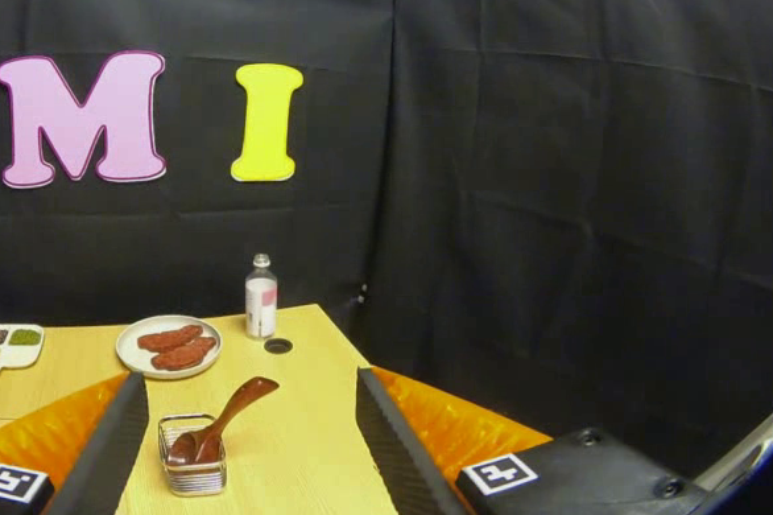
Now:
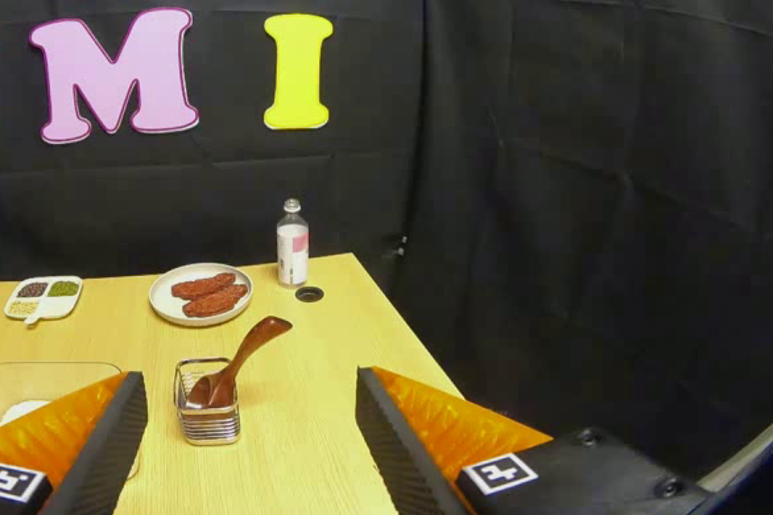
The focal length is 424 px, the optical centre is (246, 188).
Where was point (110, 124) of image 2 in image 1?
[74, 171]
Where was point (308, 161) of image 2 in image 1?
[271, 213]
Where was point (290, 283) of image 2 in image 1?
[259, 335]
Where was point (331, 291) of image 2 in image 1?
[299, 342]
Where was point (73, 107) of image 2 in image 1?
[37, 151]
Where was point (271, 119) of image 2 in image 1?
[237, 171]
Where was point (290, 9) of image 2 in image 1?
[262, 59]
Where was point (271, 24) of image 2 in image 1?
[242, 73]
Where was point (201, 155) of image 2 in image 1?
[166, 205]
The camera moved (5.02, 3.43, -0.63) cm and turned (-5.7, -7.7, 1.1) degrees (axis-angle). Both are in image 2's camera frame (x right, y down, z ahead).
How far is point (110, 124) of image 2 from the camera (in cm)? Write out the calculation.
Same point in image 1: (74, 171)
Lens distortion: too large to triangulate
Depth by eye ≈ 90.8 cm
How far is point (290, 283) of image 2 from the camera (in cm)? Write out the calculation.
Same point in image 1: (259, 335)
Lens distortion: too large to triangulate
Depth by eye ≈ 80.0 cm
